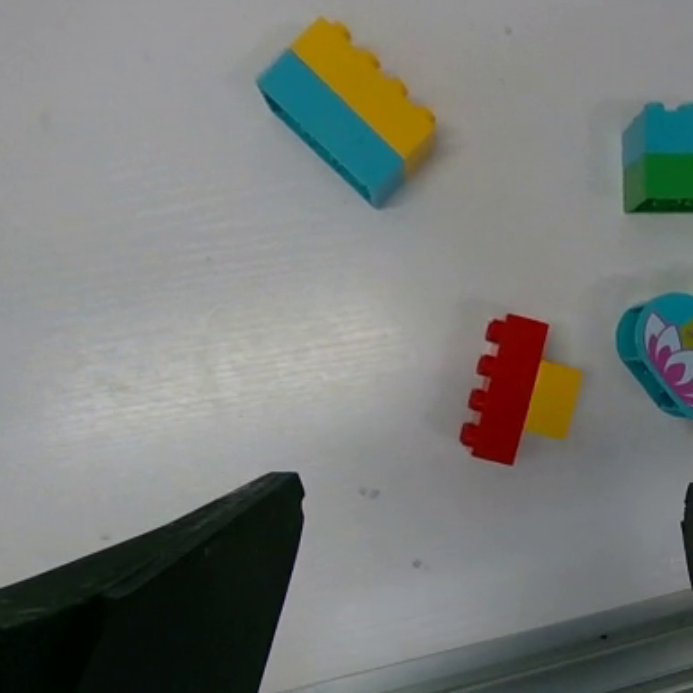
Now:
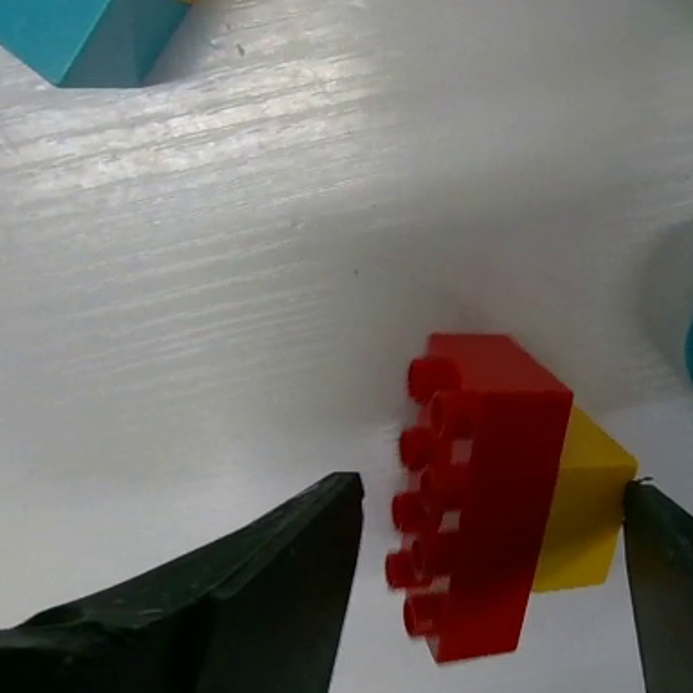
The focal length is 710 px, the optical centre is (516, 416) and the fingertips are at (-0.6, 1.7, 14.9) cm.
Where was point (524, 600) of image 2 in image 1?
[519, 433]
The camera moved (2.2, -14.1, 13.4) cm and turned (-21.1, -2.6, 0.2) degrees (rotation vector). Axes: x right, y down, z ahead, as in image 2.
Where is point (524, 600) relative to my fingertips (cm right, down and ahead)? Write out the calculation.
Match in image 1: (519, 433)
Lens distortion: small
Corrected for the turn = (519, 433) rotated by (21.1, 2.6, -0.2) degrees = (552, 161)
Parallax in y = 161 − 600 = -439 px
Pixels from centre = 161 − 416 = -255 px
Depth = (focal length × move down − pixels from centre × move ahead) ÷ parallax = (710 × (-14.1) − (-255) × 13.4) ÷ (-439) = (-10011 − (-3417)) ÷ (-439) = -6594 ÷ (-439) = 15.0 cm
Right of the camera = (x − centre x) × depth ÷ focal length = (524 − 516) × 15.0 ÷ 710 = 0.2 cm
Down from the camera = (y − centre y) × depth ÷ focal length = (600 − 416) × 15.0 ÷ 710 = 3.9 cm
From the fingertips = (right, down, depth) − fingertips = (0.2, 3.9, 15.0) − (-0.6, 1.7, 14.9) = (0.8, 2.2, 0.1) cm
Is that point where the fingertips would close? maybe
